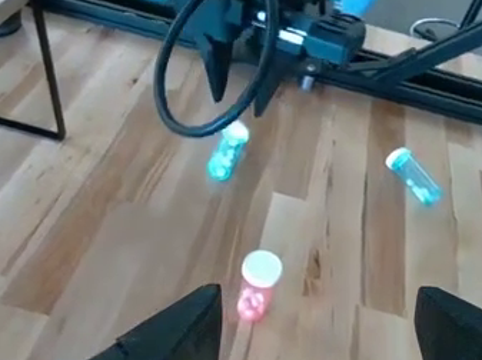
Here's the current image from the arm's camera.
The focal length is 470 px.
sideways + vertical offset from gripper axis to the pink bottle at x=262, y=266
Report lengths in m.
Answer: left 0.027 m, down 0.078 m
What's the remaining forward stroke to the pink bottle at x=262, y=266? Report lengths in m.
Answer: approximately 0.193 m
